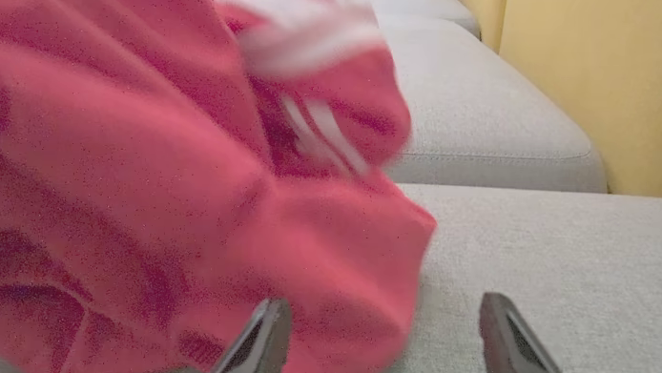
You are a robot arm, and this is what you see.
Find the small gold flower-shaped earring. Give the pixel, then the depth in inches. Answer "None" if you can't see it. None
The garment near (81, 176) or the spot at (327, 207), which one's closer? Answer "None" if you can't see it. garment near (81, 176)
